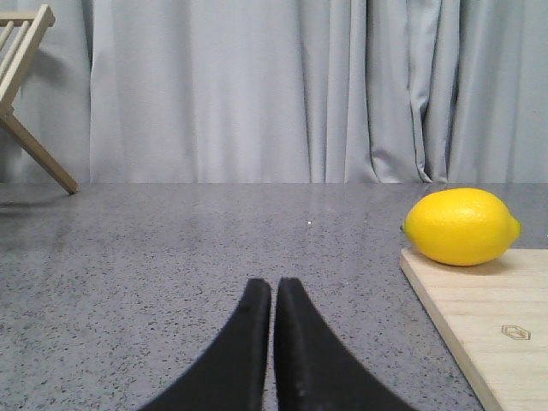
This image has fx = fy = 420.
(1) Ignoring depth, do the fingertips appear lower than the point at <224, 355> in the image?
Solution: No.
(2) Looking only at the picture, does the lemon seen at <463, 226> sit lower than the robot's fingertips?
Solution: No.
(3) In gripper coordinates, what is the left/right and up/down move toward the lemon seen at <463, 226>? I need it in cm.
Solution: Right 15.3 cm, then down 7.4 cm.
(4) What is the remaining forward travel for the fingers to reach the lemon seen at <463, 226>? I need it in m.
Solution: 0.205 m.
